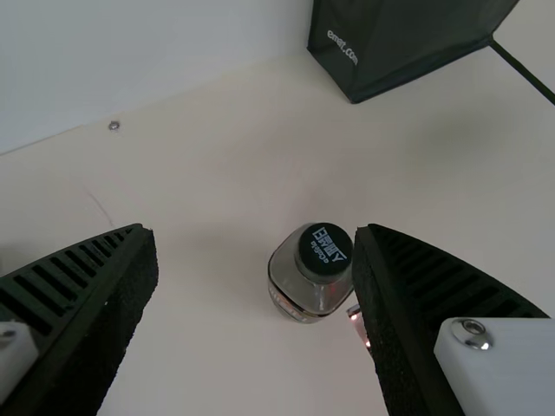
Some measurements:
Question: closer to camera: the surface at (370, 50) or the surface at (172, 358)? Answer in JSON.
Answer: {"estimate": "surface at (172, 358)"}

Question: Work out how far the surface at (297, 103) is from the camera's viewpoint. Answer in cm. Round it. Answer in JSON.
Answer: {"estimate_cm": 48}

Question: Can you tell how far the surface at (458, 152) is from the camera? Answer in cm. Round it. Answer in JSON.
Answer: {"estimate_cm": 46}

